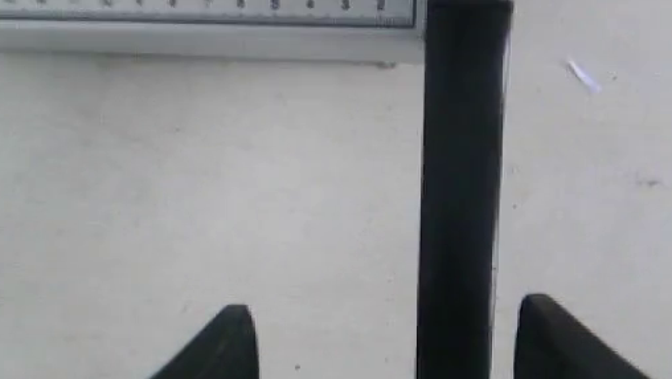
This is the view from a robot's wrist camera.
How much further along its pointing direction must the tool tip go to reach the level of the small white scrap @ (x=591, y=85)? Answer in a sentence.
The gripper's remaining advance to be level with the small white scrap @ (x=591, y=85) is 109 mm.
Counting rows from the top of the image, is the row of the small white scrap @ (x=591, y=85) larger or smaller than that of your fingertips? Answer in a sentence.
The row number is smaller for the small white scrap @ (x=591, y=85).
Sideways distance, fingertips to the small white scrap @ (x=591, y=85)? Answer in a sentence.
To be in line with the small white scrap @ (x=591, y=85), the fingertips should slide 71 mm to the right.
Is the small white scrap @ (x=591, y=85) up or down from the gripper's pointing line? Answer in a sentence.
For pointing at the small white scrap @ (x=591, y=85), the required vertical shift in the gripper frame is up.
